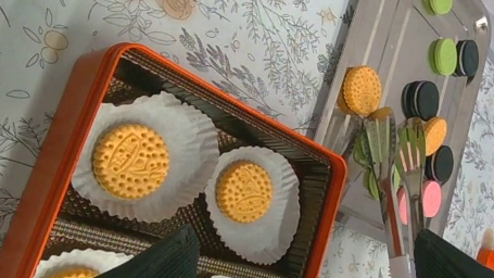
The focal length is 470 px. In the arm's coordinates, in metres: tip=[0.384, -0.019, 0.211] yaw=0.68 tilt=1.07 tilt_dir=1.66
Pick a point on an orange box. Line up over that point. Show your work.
Orange box: pixel (63, 225)
Where the gripper would land: (86, 192)
Offset right in the picture ≈ -0.023 m
Offset up in the picture ≈ -0.013 m
Picture right, in the arm's axes = (cos(yaw), sin(yaw)) = (cos(0.68), sin(0.68)) = (0.778, 0.629)
Picture up, in the arm's axes = (-sin(yaw), cos(yaw)) = (-0.629, 0.778)
Move = offset right × picture right + offset up × picture up = -0.023 × (0.778, 0.629) + (-0.013) × (-0.629, 0.778) = (-0.010, -0.025) m
New position = tip + move = (0.384, -0.019) + (-0.010, -0.025) = (0.374, -0.044) m
Distance to move = √((-0.010)² + (-0.025)²) = 0.027 m
Lined up before moving (within 0.02 m)? 0.027 ≥ 0.02, so no
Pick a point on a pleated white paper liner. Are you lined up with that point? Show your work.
Pleated white paper liner: pixel (185, 127)
Where the gripper would land: (86, 192)
Offset right in the picture ≈ 0.063 m
Offset up in the picture ≈ 0.042 m
Picture right, in the arm's axes = (cos(yaw), sin(yaw)) = (cos(0.68), sin(0.68)) = (0.778, 0.629)
Picture up, in the arm's axes = (-sin(yaw), cos(yaw)) = (-0.629, 0.778)
Move = offset right × picture right + offset up × picture up = 0.063 × (0.778, 0.629) + 0.042 × (-0.629, 0.778) = (0.023, 0.072) m
New position = tip + move = (0.384, -0.019) + (0.023, 0.072) = (0.407, 0.053) m
Distance to move = √(0.023² + 0.072²) = 0.076 m
Lined up (within 0.02 m)? 0.076 ≥ 0.02, so no
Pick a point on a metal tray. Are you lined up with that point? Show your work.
Metal tray: pixel (393, 32)
Where the gripper would land: (86, 192)
Offset right in the picture ≈ 0.322 m
Offset up in the picture ≈ 0.154 m
Picture right, in the arm's axes = (cos(yaw), sin(yaw)) = (cos(0.68), sin(0.68)) = (0.778, 0.629)
Picture up, in the arm's axes = (-sin(yaw), cos(yaw)) = (-0.629, 0.778)
Move = offset right × picture right + offset up × picture up = 0.322 × (0.778, 0.629) + 0.154 × (-0.629, 0.778) = (0.154, 0.322) m
New position = tip + move = (0.384, -0.019) + (0.154, 0.322) = (0.538, 0.303) m
Distance to move = √(0.154² + 0.322²) = 0.357 m
Lined up (within 0.02 m)? 0.357 ≥ 0.02, so no
